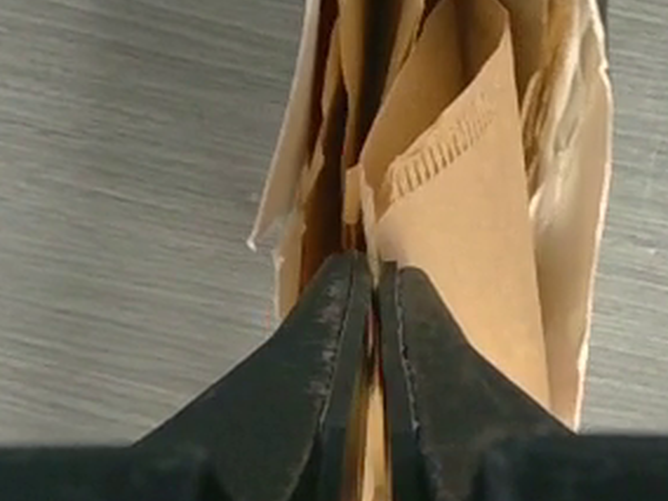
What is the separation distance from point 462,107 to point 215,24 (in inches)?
6.42

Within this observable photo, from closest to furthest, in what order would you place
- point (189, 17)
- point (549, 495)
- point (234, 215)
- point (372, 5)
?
point (549, 495)
point (372, 5)
point (189, 17)
point (234, 215)

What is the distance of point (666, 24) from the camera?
29.4 cm

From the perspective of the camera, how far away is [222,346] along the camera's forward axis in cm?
34.4

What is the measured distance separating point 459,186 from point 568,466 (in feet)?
0.399

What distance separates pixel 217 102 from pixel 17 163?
0.068 m

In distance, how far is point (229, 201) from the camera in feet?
1.065

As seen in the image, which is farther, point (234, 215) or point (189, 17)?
point (234, 215)

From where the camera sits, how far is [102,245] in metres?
0.334

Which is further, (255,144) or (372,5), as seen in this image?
(255,144)

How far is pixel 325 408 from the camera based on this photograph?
0.310ft

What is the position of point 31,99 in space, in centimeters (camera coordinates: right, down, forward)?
(-9.3, -4.7, 31.7)

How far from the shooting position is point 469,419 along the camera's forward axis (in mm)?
88

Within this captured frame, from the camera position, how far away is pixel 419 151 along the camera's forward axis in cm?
15.5

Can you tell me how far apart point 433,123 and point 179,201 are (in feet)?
0.587

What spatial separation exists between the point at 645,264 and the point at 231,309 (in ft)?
0.442

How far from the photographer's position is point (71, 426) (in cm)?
36.0

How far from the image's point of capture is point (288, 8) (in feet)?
0.984

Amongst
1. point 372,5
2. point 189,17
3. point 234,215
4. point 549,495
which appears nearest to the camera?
point 549,495

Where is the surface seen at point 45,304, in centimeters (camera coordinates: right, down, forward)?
(-9.5, 1.7, 34.3)

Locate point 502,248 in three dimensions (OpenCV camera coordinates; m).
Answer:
(0.027, -0.001, 0.162)

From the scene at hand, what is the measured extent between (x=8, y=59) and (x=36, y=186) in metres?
0.041
